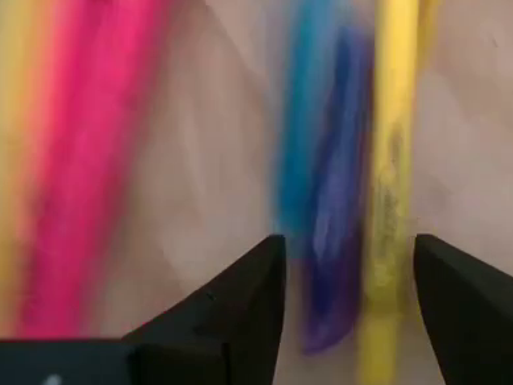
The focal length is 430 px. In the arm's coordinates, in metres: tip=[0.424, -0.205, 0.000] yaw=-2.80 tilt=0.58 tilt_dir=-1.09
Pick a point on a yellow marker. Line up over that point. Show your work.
Yellow marker: pixel (391, 168)
Where the gripper would land: (354, 257)
Gap right in the picture ≈ 0.010 m
Gap up in the picture ≈ 0.022 m
Picture right, in the arm's axes = (cos(yaw), sin(yaw)) = (cos(-2.80), sin(-2.80)) = (-0.942, -0.335)
Picture up, in the arm's axes = (-sin(yaw), cos(yaw)) = (0.335, -0.942)
Move = gap right × picture right + gap up × picture up = 0.010 × (-0.942, -0.335) + 0.022 × (0.335, -0.942) = (-0.002, -0.024) m
New position = tip + move = (0.424, -0.205) + (-0.002, -0.024) = (0.422, -0.229) m
Length of the move = √((-0.002)² + (-0.024)²) = 0.024 m
Already lined up (within 0.02 m)? 0.024 ≥ 0.02, so no
